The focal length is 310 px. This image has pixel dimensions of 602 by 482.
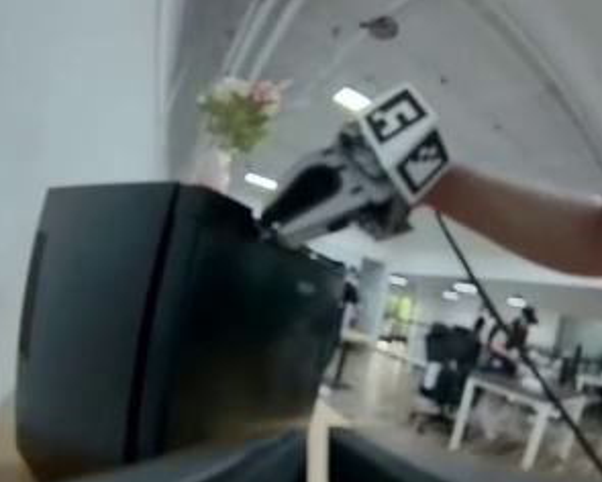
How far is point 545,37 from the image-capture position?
1775 millimetres

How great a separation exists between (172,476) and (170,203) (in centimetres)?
23.7

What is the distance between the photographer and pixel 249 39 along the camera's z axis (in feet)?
6.491

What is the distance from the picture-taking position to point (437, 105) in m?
3.323

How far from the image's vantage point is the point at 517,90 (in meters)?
2.629

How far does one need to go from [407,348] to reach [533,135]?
3.489m

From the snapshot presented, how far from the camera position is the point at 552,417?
3054 millimetres

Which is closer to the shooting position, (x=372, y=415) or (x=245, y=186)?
(x=372, y=415)

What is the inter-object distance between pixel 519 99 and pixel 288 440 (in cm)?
383.5

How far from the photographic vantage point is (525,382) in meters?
2.316

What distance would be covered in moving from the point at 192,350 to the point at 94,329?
0.387 feet

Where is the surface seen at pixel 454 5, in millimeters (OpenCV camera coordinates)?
(1186, -1918, 2017)

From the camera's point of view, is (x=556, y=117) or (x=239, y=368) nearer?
(x=239, y=368)

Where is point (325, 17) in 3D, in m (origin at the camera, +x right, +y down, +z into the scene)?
(0.209, -2.073, 2.553)

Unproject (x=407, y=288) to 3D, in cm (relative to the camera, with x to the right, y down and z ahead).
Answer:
(174.2, 77.1, 482.3)

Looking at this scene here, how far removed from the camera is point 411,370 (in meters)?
4.235

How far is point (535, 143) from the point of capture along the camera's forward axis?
3296 mm

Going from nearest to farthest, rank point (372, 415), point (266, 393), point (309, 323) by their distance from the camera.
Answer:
1. point (266, 393)
2. point (309, 323)
3. point (372, 415)

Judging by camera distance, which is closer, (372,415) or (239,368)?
(239,368)

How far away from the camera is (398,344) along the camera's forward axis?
4543 millimetres

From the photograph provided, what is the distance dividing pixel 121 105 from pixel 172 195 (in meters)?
1.263

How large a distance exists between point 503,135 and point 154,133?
3896 millimetres

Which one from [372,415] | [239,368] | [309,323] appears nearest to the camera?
[239,368]
